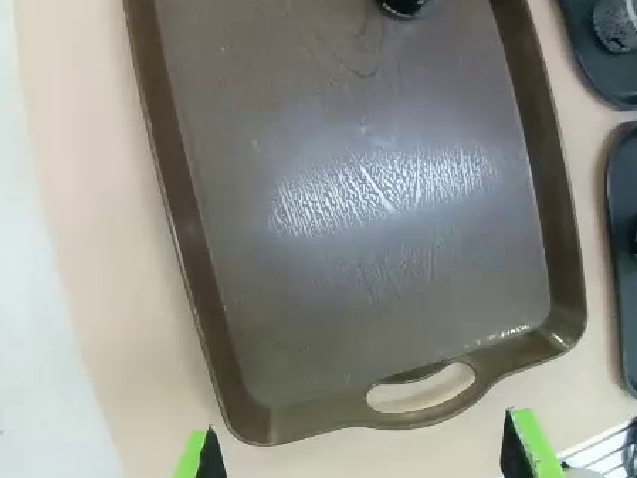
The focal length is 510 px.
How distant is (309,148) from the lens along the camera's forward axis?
1.157 ft

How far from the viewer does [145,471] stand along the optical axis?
0.35m

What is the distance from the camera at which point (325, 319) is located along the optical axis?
0.36m

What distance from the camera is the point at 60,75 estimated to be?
0.33 metres

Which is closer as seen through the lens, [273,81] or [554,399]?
[273,81]

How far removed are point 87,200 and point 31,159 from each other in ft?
0.18

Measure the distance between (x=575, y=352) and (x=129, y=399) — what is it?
0.37m

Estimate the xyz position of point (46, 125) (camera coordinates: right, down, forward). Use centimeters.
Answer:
(-19.4, -8.4, 32.7)

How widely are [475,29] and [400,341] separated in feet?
0.81

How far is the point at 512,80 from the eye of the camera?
0.37 metres

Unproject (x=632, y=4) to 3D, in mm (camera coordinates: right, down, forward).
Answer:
(238, -185, 315)

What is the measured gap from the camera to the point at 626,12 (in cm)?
32.5

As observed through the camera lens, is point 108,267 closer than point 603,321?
Yes

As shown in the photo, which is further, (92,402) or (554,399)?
(554,399)

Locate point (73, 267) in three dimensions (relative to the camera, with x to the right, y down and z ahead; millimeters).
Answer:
(-174, 18, 337)

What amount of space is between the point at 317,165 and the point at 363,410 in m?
0.18

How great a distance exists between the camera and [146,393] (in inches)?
13.80

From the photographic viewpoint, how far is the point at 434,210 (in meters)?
0.37

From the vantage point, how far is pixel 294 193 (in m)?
0.35

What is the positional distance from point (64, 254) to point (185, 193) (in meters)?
0.10

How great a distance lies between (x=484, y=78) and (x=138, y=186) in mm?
265
